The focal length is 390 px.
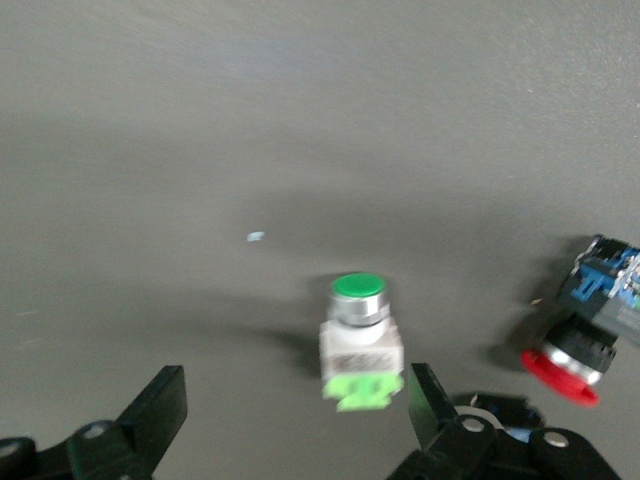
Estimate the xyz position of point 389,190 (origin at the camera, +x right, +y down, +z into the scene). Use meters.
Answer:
(0.032, -0.026, 0.185)

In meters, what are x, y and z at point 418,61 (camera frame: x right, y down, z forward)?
(0.041, -0.079, 0.167)

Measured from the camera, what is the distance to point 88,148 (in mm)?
177

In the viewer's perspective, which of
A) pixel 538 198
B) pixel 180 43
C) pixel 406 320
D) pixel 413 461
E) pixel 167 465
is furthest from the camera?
pixel 167 465

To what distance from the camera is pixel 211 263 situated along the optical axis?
0.641 feet

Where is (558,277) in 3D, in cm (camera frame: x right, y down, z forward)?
(12.2, 1.7, 20.0)

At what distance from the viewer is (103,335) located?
0.208 metres

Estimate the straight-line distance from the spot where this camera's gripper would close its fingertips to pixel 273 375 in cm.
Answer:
5.7

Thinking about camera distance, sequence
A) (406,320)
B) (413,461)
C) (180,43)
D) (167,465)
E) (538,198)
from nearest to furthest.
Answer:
(413,461) < (180,43) < (538,198) < (406,320) < (167,465)

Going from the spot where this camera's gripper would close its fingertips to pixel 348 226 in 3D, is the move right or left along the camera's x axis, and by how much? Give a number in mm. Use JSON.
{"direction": "right", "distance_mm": 23}

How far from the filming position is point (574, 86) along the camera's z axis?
17.0 cm

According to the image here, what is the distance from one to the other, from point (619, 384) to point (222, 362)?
0.745ft

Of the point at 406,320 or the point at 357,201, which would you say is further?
the point at 406,320

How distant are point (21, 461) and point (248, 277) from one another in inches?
4.54

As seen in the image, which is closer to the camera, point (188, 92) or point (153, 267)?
point (188, 92)

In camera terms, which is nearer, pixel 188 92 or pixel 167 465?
pixel 188 92

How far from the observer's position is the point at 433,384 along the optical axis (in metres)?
0.129

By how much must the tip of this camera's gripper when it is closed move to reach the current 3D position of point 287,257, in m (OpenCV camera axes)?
(-0.007, -0.056, 0.031)

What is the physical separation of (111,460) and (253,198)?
0.121 meters

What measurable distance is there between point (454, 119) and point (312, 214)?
0.257 ft

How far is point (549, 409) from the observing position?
0.227 metres

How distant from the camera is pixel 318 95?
0.171 meters

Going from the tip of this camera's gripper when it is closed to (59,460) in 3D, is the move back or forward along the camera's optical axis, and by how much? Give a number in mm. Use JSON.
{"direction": "back", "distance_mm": 63}

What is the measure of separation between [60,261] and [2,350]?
0.222 feet

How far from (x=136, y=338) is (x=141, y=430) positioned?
0.104 metres

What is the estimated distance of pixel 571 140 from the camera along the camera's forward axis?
178mm

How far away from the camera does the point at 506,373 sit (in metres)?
0.218
